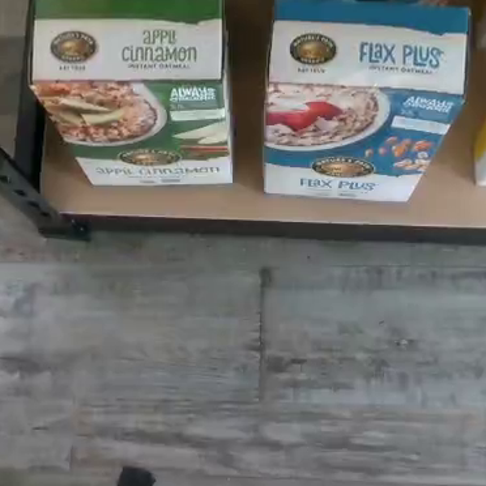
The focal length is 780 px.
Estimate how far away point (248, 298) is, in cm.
76.3
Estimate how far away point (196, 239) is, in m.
0.775
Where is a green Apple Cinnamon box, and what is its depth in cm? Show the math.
Location: (128, 67)
Edge pixels: (33, 89), (226, 89)
Apparent span = 226 - 33 = 193 px
Real span ~ 12.4 cm
Distance from the camera = focal length * real span / apparent span = 780 * 12.4 / 193 = 50.1 cm
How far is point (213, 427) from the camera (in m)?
0.748
